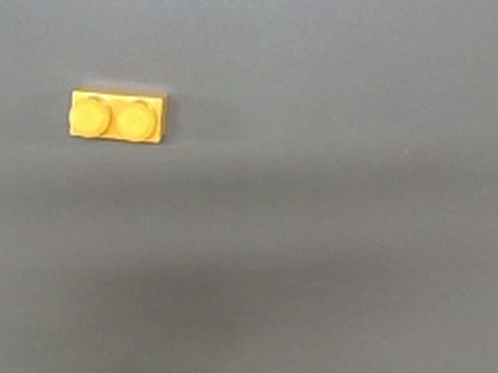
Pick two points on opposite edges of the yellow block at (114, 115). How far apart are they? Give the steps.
Physical span ≈ 6.4 cm
Edge pixels: (69, 113), (163, 119)
Apparent span = √((163 - 69)² + (119 - 113)²) = 94 px
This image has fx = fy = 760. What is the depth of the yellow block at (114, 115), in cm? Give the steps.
Depth = focal length · physical span / apparent span = 760 · 6.4 / 94 = 51.7 cm
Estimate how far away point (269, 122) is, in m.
0.563
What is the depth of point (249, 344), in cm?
58.9
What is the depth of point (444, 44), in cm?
55.4
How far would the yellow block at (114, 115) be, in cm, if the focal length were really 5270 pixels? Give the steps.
Depth = focal length · physical span / apparent span = 5270 · 6.4 / 94 = 358.8 cm
